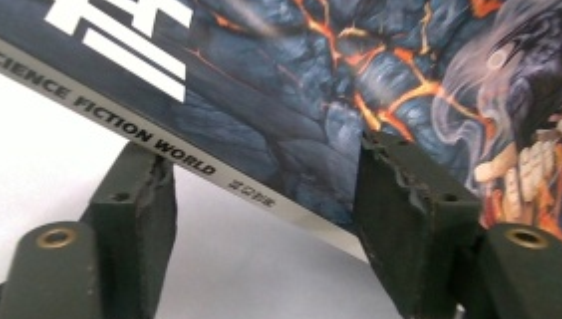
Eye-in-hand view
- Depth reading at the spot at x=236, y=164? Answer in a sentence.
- I'd say 8.5 centimeters.
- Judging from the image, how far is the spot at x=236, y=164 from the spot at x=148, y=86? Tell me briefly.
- Somewhere around 2.2 centimeters.
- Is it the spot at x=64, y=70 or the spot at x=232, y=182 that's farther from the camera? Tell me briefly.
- The spot at x=232, y=182, by depth.
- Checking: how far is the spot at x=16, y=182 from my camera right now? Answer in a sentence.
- The camera is 16.5 centimeters from the spot at x=16, y=182.
